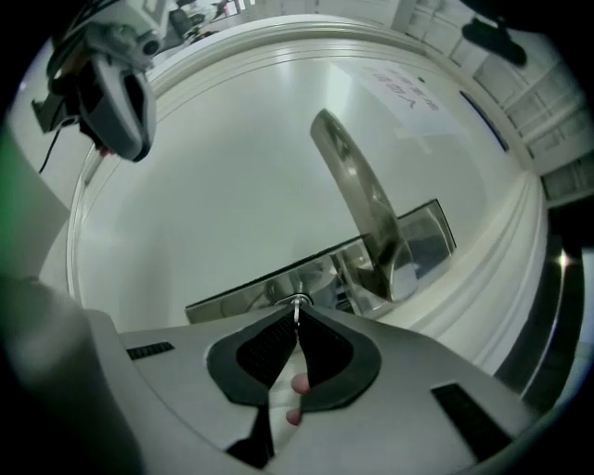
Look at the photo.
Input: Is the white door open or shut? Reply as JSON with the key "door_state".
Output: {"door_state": "shut"}
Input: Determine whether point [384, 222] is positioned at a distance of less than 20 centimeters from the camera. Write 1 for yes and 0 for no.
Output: 1
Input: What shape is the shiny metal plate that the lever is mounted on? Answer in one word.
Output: Rectangular
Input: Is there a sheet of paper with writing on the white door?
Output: Yes, a sheet with writing is on the door.
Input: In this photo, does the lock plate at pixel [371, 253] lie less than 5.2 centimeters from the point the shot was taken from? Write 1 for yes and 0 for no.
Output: 0
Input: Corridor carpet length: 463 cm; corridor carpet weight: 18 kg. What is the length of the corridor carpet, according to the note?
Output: 463 cm
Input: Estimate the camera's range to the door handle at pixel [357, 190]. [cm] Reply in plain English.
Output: It's roughly 7.6 centimeters from the lens.
